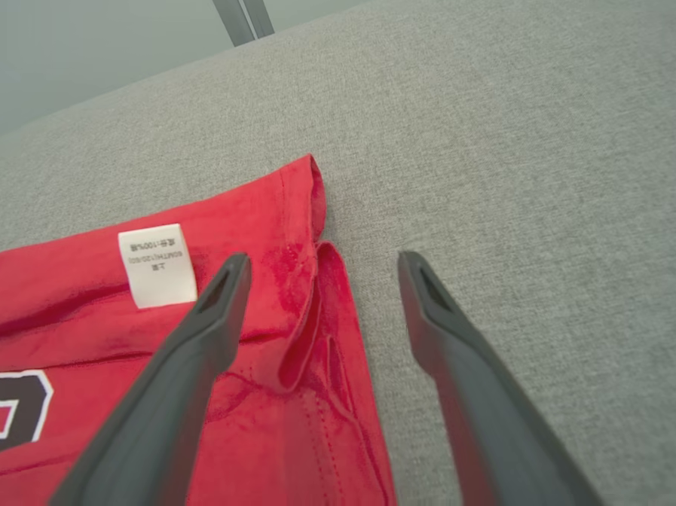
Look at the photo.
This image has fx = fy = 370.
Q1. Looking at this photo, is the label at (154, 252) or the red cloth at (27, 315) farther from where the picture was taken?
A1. the red cloth

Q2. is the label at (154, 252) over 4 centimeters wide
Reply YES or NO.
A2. NO

